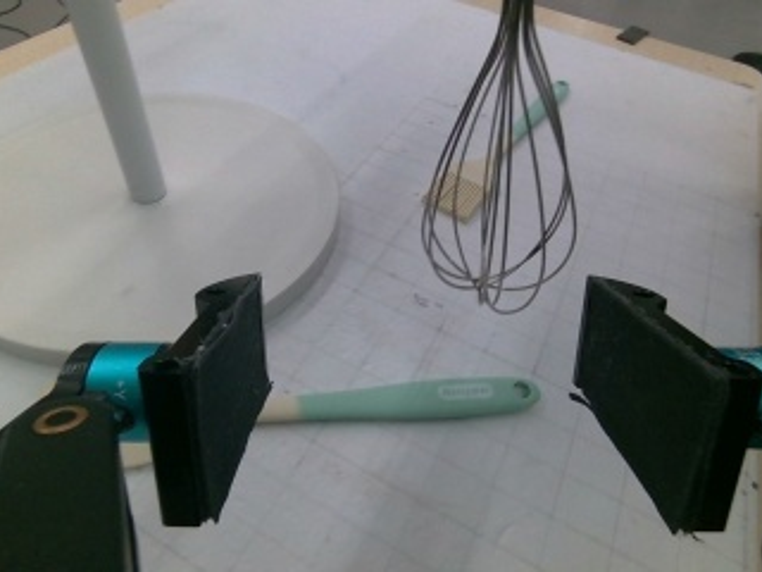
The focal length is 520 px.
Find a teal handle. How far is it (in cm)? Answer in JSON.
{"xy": [527, 122], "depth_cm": 37.0}
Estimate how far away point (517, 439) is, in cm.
21.8
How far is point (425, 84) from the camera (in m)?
0.406
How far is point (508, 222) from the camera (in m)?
0.308
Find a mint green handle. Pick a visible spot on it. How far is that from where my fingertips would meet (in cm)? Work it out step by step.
Where the fingertips would meet: pixel (416, 319), depth: about 11.4 cm
Mint green handle: pixel (470, 396), depth: about 22.0 cm
Forward = object depth - fingertip depth = 22.0 - 11.4 = 10.6 cm
Right of the fingertips: about 3.2 cm
Down from the fingertips: about 4.0 cm
Straight-line distance = sqrt(forward^2 + right^2 + down^2) = sqrt(10.6^2 + 3.2^2 + 4.0^2) = 11.8 cm
